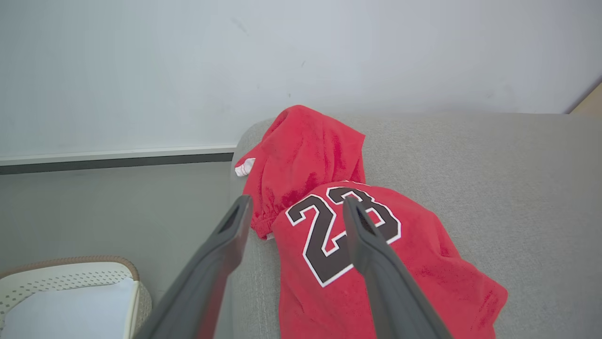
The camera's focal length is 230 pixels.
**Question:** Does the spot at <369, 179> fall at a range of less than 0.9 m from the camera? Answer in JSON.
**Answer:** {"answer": true}

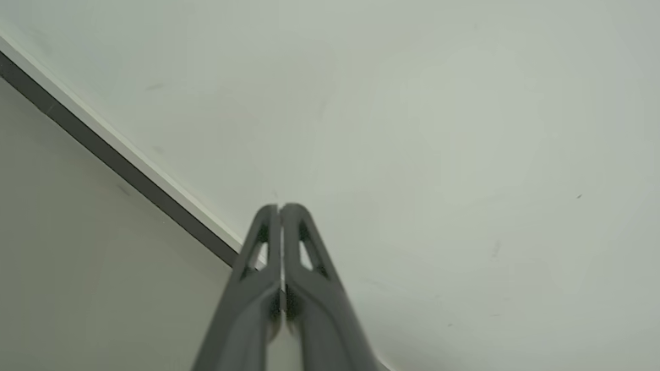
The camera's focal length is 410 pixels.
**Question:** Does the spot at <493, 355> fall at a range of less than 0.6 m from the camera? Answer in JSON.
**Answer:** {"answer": false}

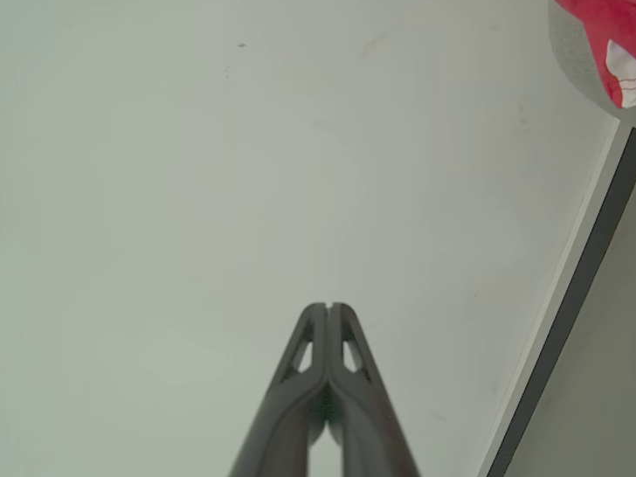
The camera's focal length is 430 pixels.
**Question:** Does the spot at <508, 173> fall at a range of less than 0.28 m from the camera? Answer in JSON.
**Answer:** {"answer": false}

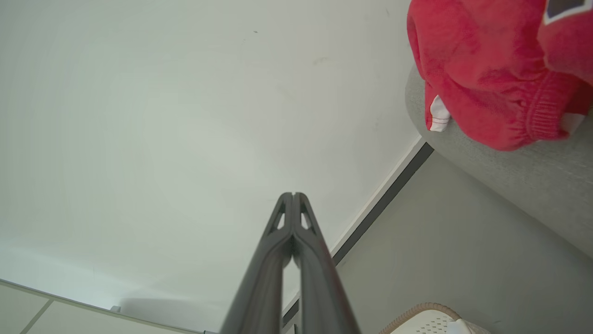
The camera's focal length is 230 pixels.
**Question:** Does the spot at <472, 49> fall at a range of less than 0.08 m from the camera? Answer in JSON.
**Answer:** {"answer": false}

